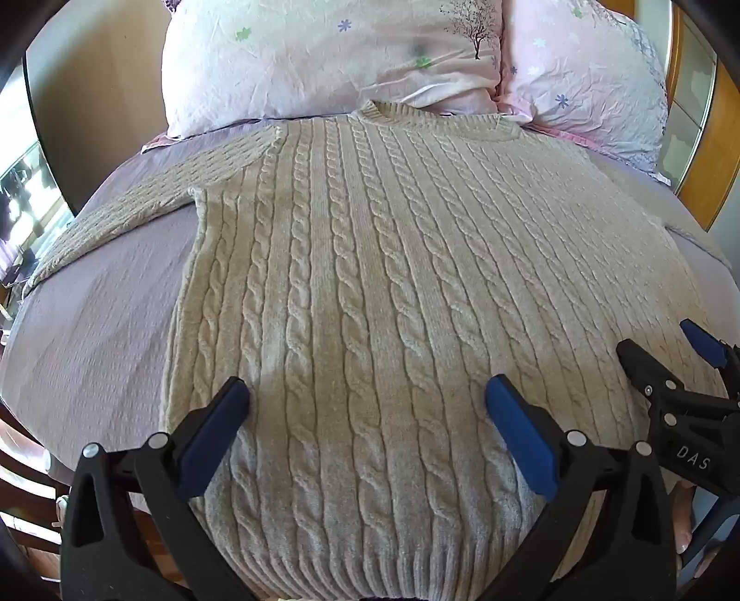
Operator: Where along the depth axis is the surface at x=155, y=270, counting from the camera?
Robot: 6.1 in
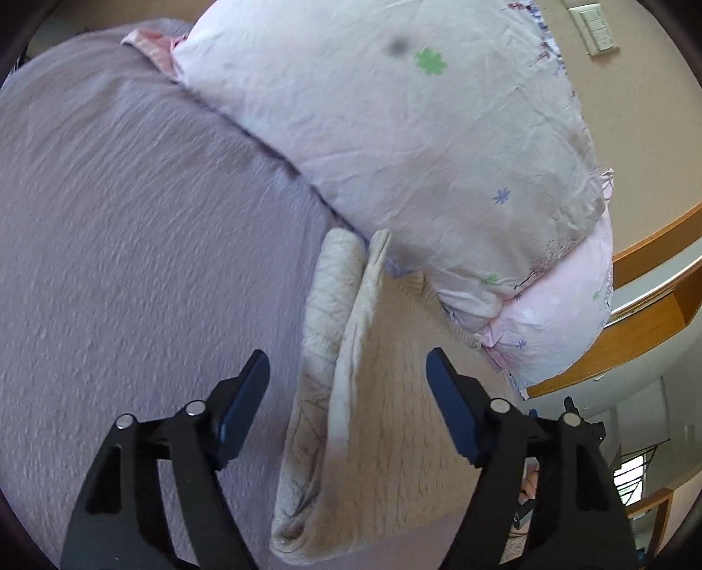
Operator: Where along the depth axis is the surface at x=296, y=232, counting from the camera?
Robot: 7.2 in
